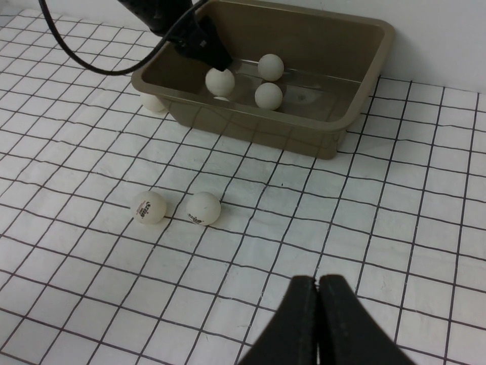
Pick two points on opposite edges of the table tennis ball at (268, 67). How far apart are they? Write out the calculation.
Physical span ≈ 3.9 cm
Edge pixels: (257, 67), (283, 67)
Apparent span = 283 - 257 = 26 px
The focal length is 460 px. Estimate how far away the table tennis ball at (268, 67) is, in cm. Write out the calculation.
Distance from the camera = focal length * physical span / apparent span = 460 * 3.9 / 26 = 69.0 cm
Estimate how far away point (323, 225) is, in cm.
53.8
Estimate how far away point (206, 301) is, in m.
0.488
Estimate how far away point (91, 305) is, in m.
0.495
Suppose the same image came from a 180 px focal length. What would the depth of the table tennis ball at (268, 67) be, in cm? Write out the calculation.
Distance from the camera = focal length * physical span / apparent span = 180 * 3.9 / 26 = 27.0 cm
